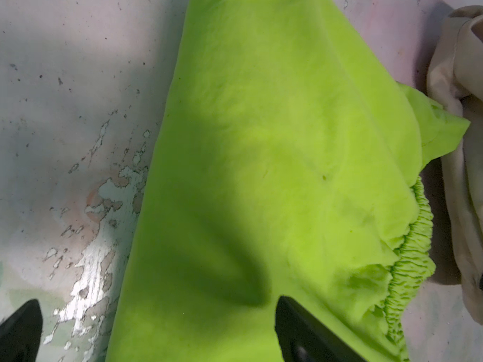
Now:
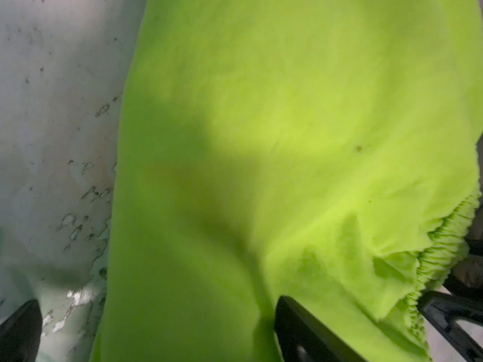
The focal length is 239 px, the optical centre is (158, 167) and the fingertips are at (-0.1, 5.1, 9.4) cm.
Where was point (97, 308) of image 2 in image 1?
[79, 323]
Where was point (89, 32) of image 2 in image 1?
[61, 116]
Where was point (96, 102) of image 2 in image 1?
[68, 163]
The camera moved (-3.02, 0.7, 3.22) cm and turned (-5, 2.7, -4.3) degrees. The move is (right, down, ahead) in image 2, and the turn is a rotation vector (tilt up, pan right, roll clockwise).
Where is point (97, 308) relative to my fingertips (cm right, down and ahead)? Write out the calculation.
Match in image 1: (79, 323)
Lens distortion: small
With the camera's turn undone = (79, 323) rotated by (5, -2.7, 4.3) degrees = (60, 291)
Parallax in x = 60 − 97 = -37 px
Pixels from centre = 60 − 158 = -98 px
Depth = (focal length × move right − pixels from centre × move ahead) / parallax = (239 × (-3.02) − (-98) × 3.22) / (-37) = (-721.78 − (-315.56)) / (-37) = -406.22 / (-37) = 11.0 cm
Right of the camera ≈ -2.8 cm
Down from the camera ≈ 6.0 cm
Offset = (right, down, depth) − fingertips = (-2.8, 6.0, 11.0) − (-0.1, 5.1, 9.4) = (-2.7, 0.9, 1.6) cm
Is that point where the fingertips would close? maybe
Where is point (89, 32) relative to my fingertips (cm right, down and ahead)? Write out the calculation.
Match in image 1: (61, 116)
Lens distortion: small
With the camera's turn undone = (61, 116) rotated by (5, -2.7, 4.3) degrees = (50, 84)
Parallax in y = 84 − 32 = 52 px
Pixels from centre = 84 − 167 = -83 px
Depth = (focal length × move down − pixels from centre × move ahead) / parallax = (239 × 0.7 − (-83) × 3.22) / 52 = (167.3 − (-267.26)) / 52 = 434.56 / 52 = 8.4 cm
Right of the camera ≈ -2.4 cm
Down from the camera ≈ -4.4 cm
Offset = (right, down, depth) − fingertips = (-2.4, -4.4, 8.4) − (-0.1, 5.1, 9.4) = (-2.3, -9.5, -1.0) cm
Is that point where the fingertips would close? no
